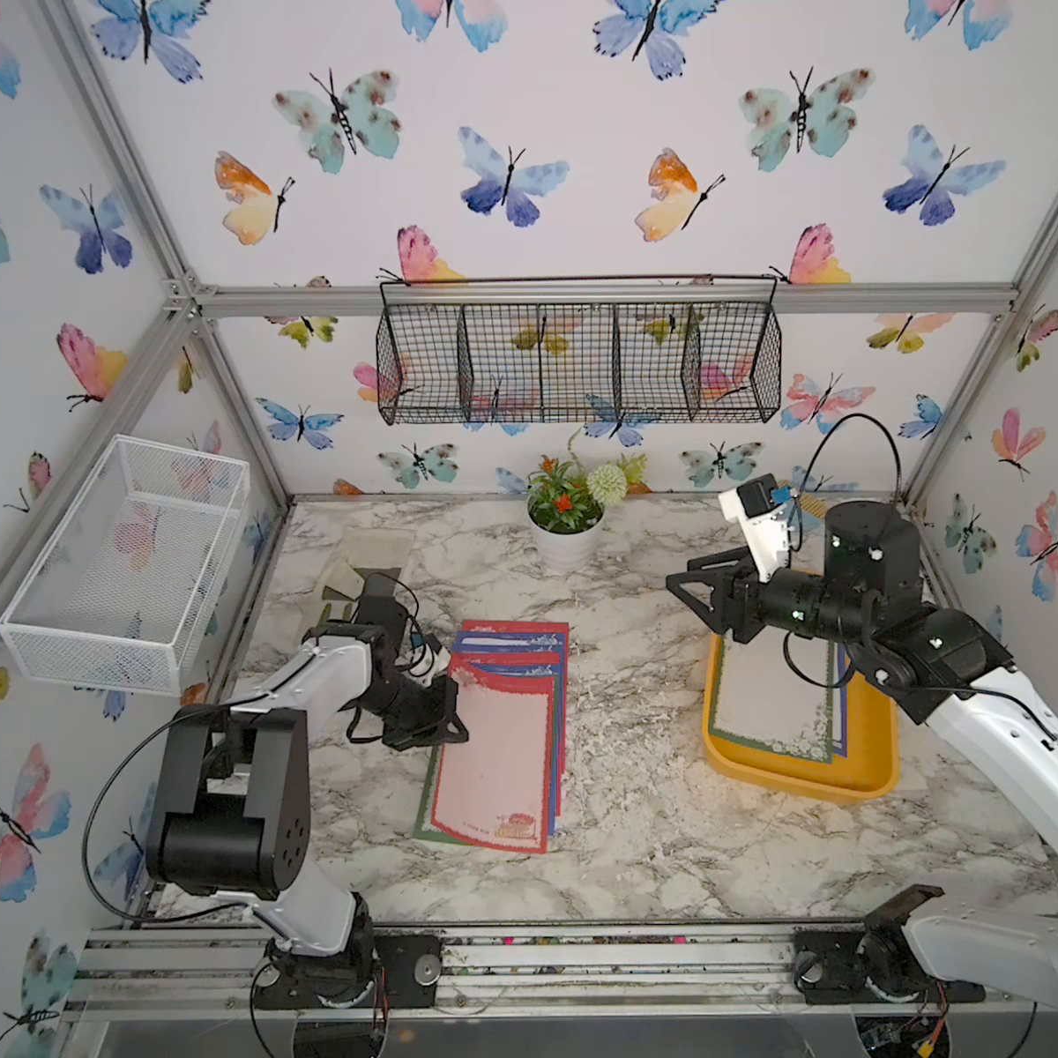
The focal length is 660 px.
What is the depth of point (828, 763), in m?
0.899
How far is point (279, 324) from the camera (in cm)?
100.2
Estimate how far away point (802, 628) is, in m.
0.596
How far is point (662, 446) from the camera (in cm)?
119.9
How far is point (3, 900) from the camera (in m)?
0.666
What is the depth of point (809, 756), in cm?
91.1
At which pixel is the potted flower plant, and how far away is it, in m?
(567, 502), 1.012 m
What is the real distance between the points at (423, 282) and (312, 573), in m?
0.510
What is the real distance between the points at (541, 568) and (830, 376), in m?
0.572
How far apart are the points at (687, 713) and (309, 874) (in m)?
0.557
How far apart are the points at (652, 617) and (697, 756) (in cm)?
23.3
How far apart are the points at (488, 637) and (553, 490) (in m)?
0.251
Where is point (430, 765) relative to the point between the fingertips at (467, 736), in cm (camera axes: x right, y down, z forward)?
-5.1, 4.1, 0.7
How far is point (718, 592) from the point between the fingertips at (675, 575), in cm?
8.2
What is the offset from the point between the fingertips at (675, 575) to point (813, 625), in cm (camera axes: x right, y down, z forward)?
10.8, 4.3, -9.4
